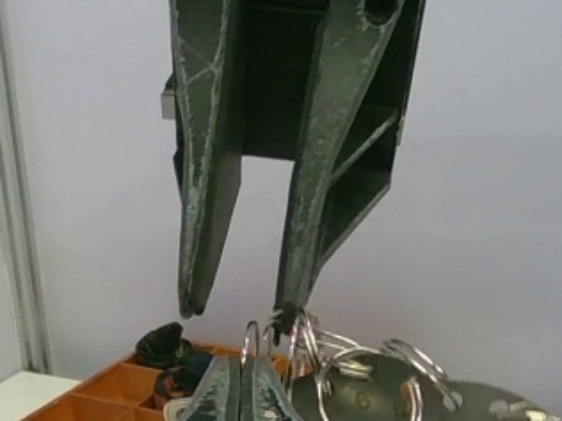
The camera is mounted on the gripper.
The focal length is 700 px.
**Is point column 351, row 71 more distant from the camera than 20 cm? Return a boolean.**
False

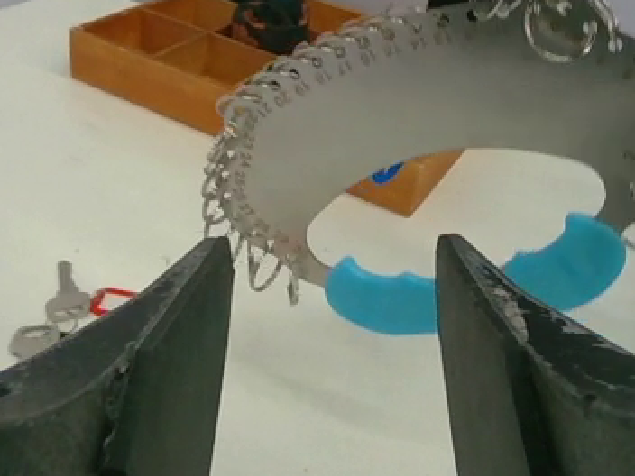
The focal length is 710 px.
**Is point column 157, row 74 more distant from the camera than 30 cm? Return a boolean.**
True

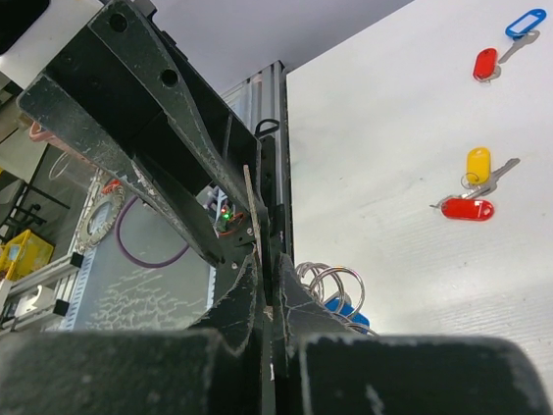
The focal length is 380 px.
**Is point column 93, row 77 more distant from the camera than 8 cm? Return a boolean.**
True

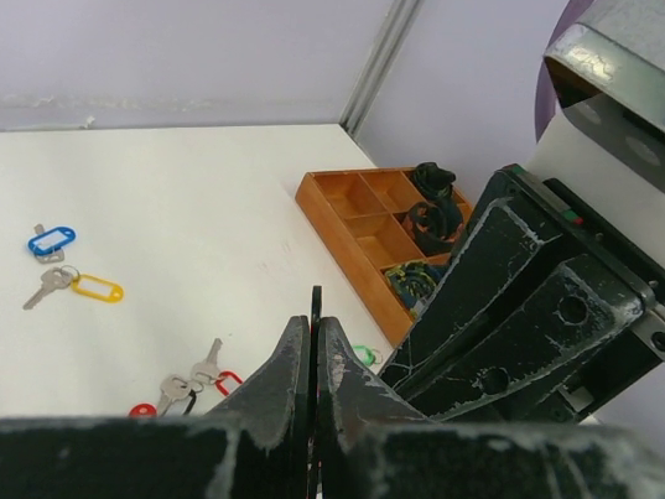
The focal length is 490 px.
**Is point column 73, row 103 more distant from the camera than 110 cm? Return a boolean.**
False

